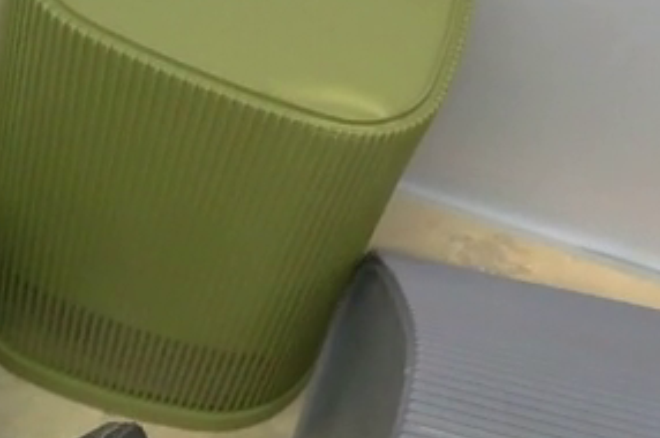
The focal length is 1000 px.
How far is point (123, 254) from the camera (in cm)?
49.7
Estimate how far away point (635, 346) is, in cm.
50.2
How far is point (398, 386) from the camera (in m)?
0.443
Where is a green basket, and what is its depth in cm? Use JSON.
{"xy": [238, 10], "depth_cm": 43.3}
